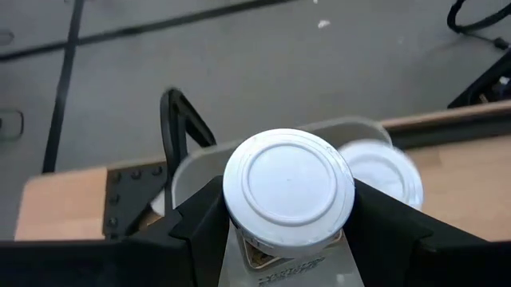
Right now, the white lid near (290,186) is 2 cm from the gripper tips.
